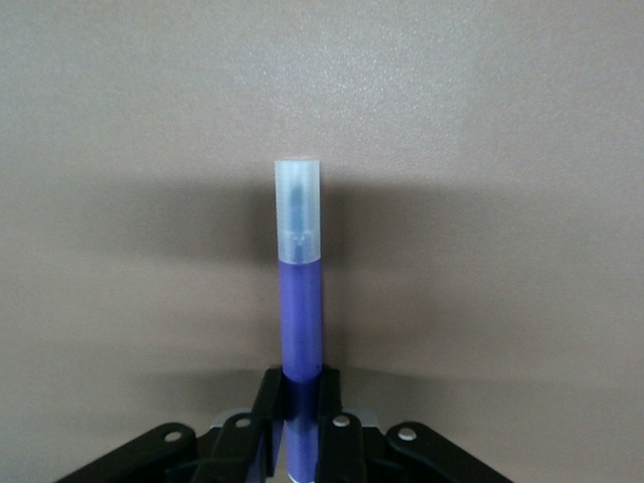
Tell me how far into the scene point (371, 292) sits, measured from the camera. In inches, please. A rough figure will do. 6
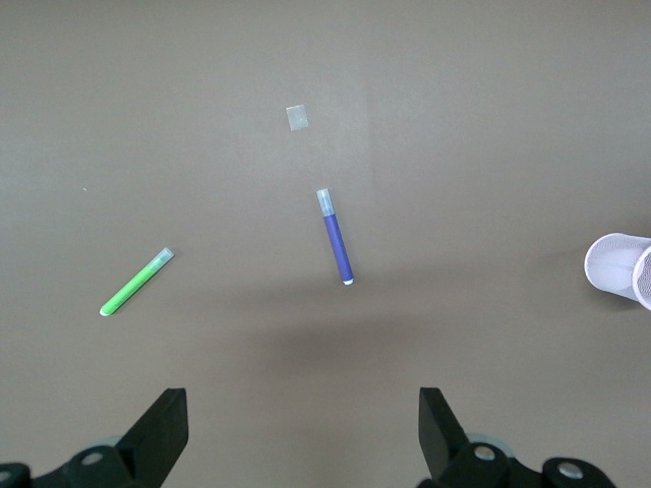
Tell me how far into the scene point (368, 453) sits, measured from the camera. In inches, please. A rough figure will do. 23
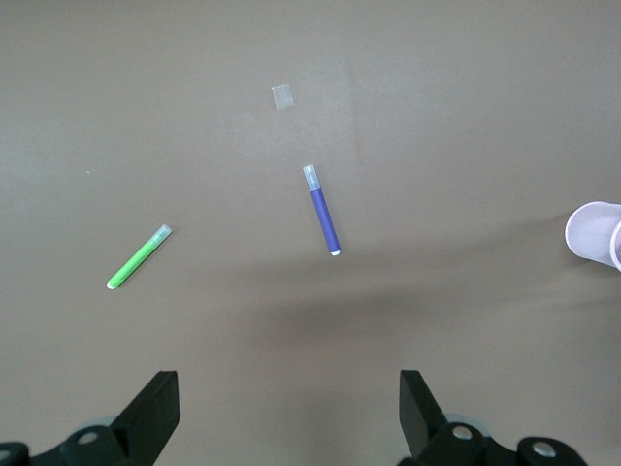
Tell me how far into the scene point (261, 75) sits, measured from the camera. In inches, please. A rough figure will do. 20
